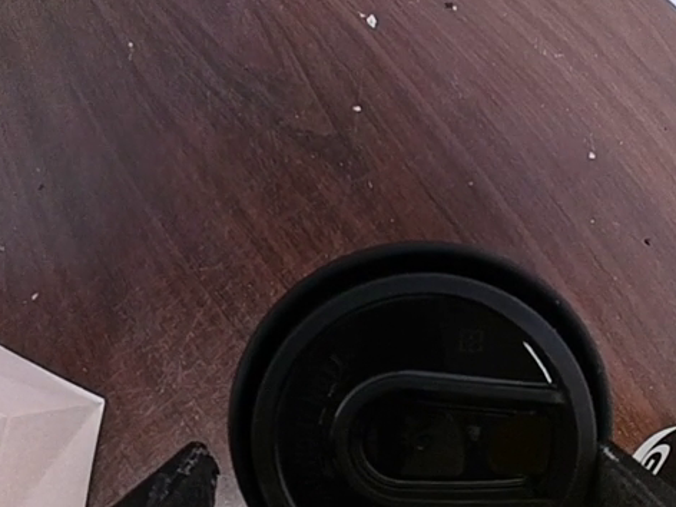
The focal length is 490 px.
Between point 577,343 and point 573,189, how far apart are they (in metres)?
0.143

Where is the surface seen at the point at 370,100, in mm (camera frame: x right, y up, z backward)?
(15, 76, -235)

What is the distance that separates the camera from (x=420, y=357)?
4.01 inches

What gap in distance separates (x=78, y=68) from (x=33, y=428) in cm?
20.9

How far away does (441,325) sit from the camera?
0.101m

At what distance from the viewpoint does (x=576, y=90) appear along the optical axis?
228mm

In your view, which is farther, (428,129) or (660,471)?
(428,129)

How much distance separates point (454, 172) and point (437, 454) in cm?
15.4

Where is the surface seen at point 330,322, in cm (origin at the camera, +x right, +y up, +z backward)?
(-0.2, -1.4, -10.1)

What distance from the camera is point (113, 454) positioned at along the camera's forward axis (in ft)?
0.708

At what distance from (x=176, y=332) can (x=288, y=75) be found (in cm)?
14.1

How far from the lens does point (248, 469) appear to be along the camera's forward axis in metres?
0.101

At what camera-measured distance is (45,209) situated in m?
0.240

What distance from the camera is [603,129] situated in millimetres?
223

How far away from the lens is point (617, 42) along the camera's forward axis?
231 mm

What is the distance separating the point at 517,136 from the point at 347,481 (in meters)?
0.188

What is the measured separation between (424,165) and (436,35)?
3.01 inches

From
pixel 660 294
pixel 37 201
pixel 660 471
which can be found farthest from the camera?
pixel 37 201

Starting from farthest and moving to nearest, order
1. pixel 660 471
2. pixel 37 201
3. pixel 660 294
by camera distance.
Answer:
pixel 37 201
pixel 660 294
pixel 660 471

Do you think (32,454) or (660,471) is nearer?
(660,471)

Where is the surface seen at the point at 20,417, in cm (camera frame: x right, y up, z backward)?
(-17.7, -9.3, -22.2)

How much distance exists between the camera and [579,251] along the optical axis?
214 millimetres

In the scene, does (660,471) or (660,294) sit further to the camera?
(660,294)
